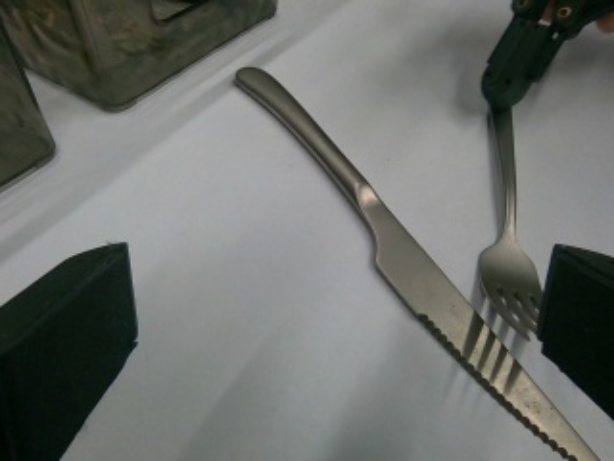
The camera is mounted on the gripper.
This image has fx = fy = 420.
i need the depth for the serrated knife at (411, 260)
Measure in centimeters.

Approx. 16.5 centimeters

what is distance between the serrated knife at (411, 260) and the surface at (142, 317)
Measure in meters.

Approx. 0.102 meters

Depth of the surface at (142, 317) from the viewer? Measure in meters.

Approx. 0.141 meters

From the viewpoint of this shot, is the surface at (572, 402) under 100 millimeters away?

No

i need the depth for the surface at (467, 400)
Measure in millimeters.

Approx. 134 millimeters

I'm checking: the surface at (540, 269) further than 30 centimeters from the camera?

No

